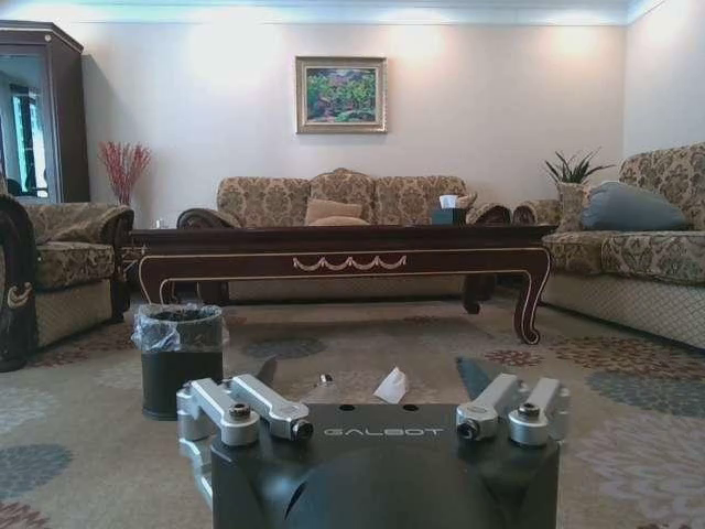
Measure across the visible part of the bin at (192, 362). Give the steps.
True size ≈ 20.4 cm
Opposite edges: (142, 362), (221, 362)
Size in the image = 221 - 142 = 79 px
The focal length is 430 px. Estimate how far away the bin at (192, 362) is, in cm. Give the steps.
Depth = focal length × true size / size in the image = 430 × 20.4 / 79 = 111.0 cm
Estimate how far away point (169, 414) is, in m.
1.14
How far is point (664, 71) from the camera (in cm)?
352.5
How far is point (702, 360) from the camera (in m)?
1.55
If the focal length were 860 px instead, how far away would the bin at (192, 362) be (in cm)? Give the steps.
Depth = focal length × true size / size in the image = 860 × 20.4 / 79 = 222.1 cm
